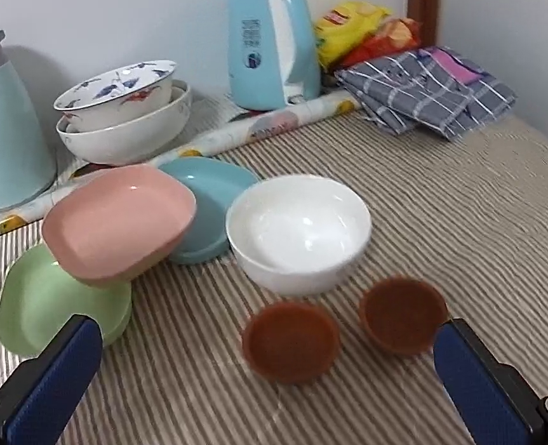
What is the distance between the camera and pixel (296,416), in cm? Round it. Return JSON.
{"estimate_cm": 26}
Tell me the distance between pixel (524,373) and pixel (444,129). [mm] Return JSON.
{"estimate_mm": 329}
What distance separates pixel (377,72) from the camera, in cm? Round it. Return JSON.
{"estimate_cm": 55}
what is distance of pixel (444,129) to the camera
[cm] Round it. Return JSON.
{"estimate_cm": 47}
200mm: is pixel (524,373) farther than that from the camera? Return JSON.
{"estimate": true}
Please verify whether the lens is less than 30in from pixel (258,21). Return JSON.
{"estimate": true}
